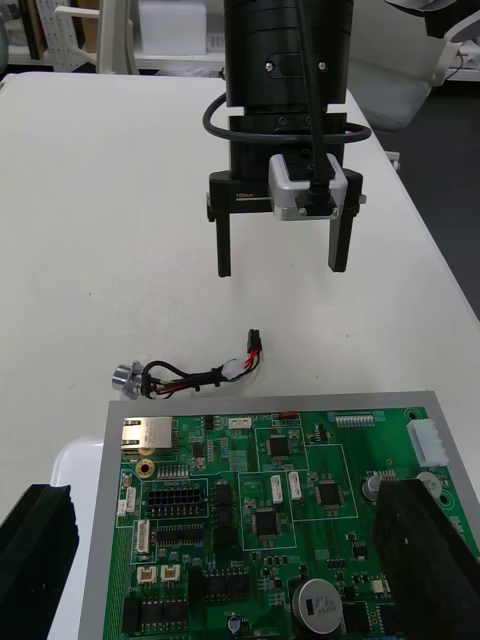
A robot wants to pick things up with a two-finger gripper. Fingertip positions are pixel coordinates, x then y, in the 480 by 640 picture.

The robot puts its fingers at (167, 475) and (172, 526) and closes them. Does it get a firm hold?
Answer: Yes

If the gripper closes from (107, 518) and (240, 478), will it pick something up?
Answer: Yes

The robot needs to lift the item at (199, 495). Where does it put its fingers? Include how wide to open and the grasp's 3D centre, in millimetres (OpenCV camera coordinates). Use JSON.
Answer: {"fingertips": [[99, 509], [249, 489]], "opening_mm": 71, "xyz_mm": [-29, 86, 186]}

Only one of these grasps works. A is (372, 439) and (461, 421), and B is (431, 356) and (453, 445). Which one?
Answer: A

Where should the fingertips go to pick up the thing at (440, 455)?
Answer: [[395, 447], [454, 441]]

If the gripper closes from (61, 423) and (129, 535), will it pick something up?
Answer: No

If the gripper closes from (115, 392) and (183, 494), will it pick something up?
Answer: Yes

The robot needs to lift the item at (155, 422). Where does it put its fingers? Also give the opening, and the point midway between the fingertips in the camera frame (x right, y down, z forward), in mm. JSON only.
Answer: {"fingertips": [[144, 478], [150, 404]], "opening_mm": 39, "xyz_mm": [-46, 62, 202]}

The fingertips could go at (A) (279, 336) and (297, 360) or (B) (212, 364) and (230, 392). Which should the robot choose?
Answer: B

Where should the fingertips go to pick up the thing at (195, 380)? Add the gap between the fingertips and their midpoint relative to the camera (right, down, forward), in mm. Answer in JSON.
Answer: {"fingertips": [[205, 367], [221, 395]], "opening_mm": 35, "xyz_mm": [-23, 64, 398]}

